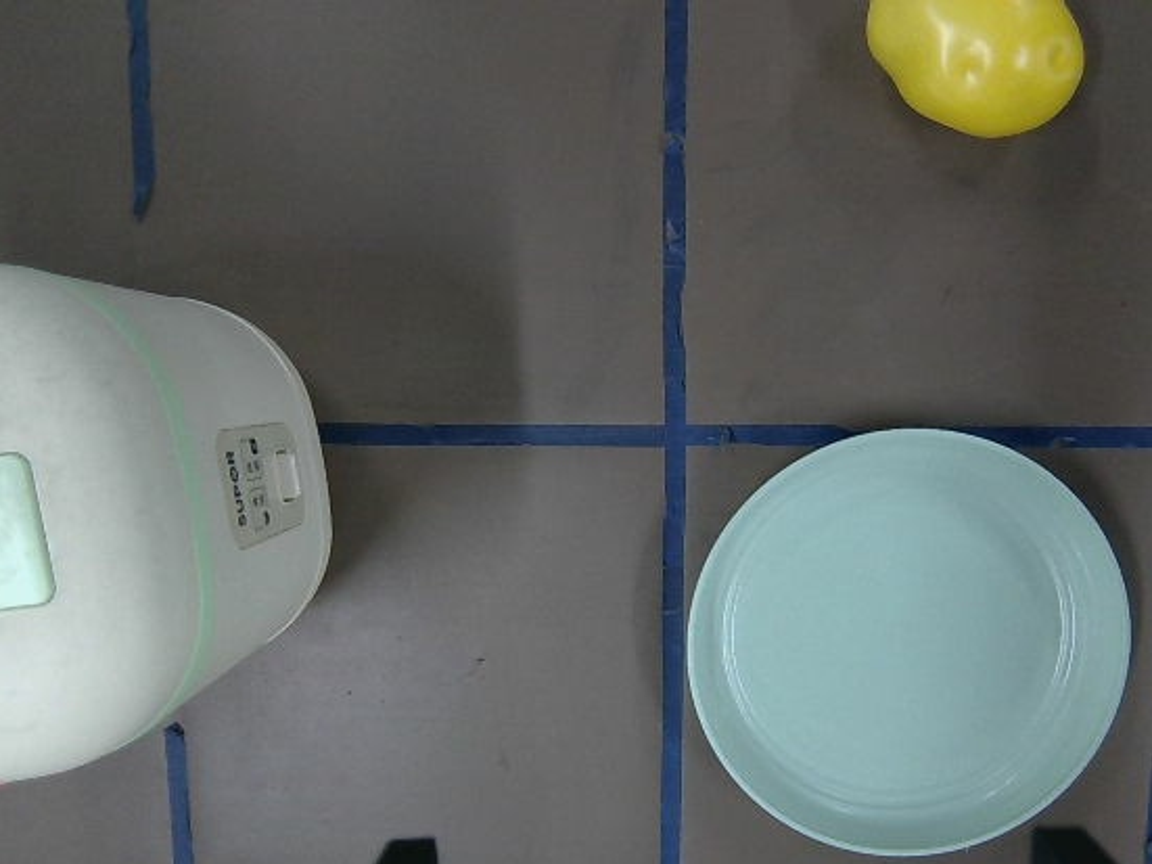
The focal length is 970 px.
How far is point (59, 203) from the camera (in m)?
0.451
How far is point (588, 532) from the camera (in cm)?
46.6
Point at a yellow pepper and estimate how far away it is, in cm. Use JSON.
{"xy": [989, 67], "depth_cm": 39.0}
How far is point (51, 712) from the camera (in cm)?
29.2
